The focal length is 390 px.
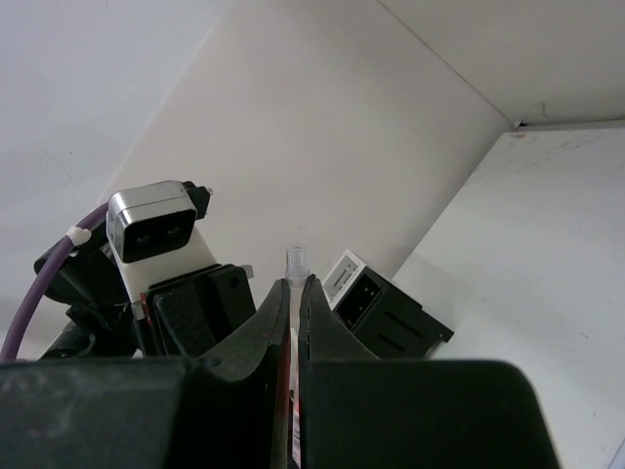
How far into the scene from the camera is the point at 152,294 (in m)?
0.22

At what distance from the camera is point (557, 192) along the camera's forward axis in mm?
548

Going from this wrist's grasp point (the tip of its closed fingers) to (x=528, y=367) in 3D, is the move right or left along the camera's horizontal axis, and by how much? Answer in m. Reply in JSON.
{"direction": "right", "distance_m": 0.247}

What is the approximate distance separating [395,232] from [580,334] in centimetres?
43.6

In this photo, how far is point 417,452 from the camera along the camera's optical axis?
0.03m

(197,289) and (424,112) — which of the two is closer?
(197,289)

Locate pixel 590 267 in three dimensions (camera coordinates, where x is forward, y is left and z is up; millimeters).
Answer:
(440, -318, -35)

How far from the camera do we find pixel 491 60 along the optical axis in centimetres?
64.8

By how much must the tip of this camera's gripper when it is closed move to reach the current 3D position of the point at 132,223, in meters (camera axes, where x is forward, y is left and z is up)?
(0.052, 0.090, 0.026)

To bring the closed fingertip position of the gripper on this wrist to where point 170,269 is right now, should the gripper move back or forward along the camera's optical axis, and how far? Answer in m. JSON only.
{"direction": "forward", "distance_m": 0.092}

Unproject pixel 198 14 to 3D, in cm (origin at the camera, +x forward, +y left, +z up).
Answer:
(68.7, 20.8, 40.1)

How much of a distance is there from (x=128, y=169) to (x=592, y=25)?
735mm

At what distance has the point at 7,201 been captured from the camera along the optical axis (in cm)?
70.8

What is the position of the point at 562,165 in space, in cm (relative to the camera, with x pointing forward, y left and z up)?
(57.2, -37.1, 10.7)

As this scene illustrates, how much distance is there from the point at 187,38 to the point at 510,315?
69.6cm

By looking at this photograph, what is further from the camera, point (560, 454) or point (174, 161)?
point (174, 161)

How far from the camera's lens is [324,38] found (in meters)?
0.71

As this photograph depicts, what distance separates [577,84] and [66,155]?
2.823 feet

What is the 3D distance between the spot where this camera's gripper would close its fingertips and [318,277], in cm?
66.2

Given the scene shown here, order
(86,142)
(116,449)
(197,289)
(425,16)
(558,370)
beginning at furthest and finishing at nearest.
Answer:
(86,142)
(425,16)
(558,370)
(197,289)
(116,449)

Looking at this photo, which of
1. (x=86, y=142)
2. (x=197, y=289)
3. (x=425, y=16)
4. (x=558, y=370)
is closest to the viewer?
(x=197, y=289)

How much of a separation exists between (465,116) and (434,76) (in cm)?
10.4

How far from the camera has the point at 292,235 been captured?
30.78 inches

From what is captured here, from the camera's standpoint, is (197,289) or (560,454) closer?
(197,289)

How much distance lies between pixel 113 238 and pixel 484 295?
49.6 centimetres

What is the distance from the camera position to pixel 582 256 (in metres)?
0.46

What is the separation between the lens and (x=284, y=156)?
0.75 meters
